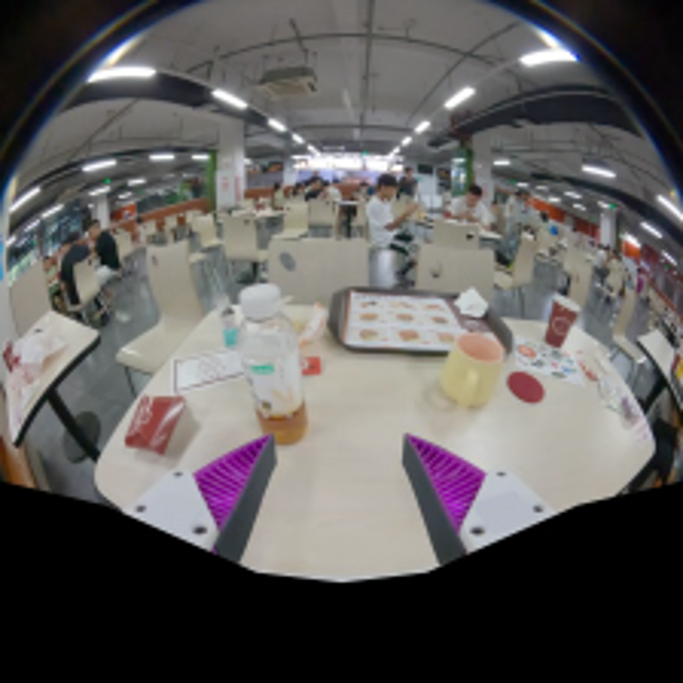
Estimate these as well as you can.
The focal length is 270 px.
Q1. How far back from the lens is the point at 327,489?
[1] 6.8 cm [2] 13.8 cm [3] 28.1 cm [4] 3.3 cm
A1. 3

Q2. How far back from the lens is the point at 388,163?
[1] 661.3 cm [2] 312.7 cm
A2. 1

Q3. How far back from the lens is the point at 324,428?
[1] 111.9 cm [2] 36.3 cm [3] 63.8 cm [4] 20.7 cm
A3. 2

